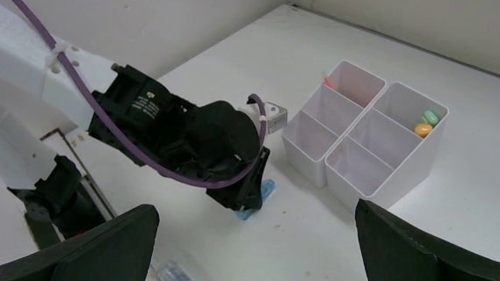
Tell me if the light green marker near (431, 117) is on the right or left side of the gripper as shown in the photo.
Answer: right
After a forward step of 60 centimetres, would the gripper's fingertips sit beyond the pink pen near (329, 82)? Answer yes or no.
Answer: Yes.
Which way — right or left — should the gripper move to line up with the pink pen near (329, 82)?
Answer: right
